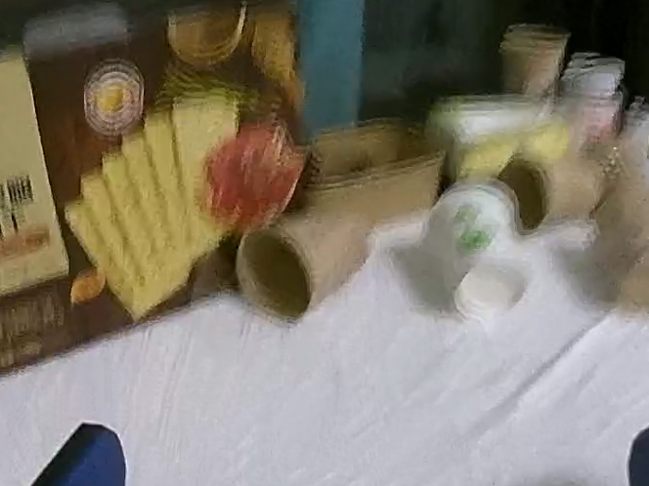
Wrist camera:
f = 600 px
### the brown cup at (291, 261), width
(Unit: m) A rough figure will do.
0.07

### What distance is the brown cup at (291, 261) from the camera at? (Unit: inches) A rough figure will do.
18

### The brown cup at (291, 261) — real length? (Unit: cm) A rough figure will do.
11

